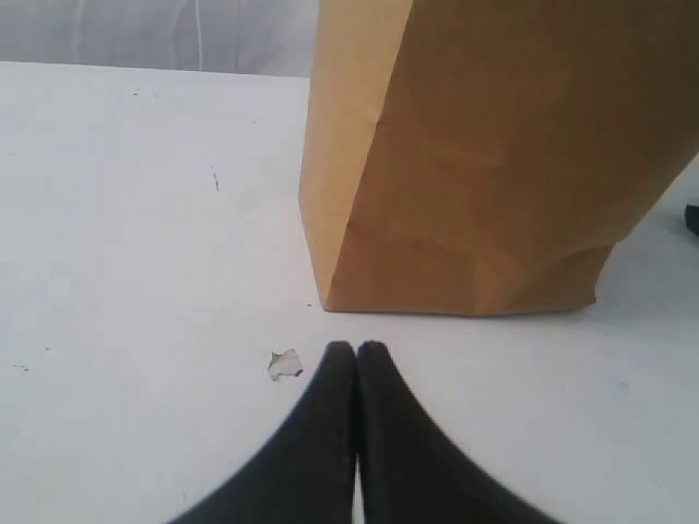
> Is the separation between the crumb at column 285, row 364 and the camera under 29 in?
yes
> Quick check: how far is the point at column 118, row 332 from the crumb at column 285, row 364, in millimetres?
97 mm
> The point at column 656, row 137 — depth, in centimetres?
27.3 cm
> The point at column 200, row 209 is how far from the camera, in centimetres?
42.6 cm
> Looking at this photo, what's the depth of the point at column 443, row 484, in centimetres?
6.7 cm
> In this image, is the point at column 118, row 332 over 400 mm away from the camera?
no
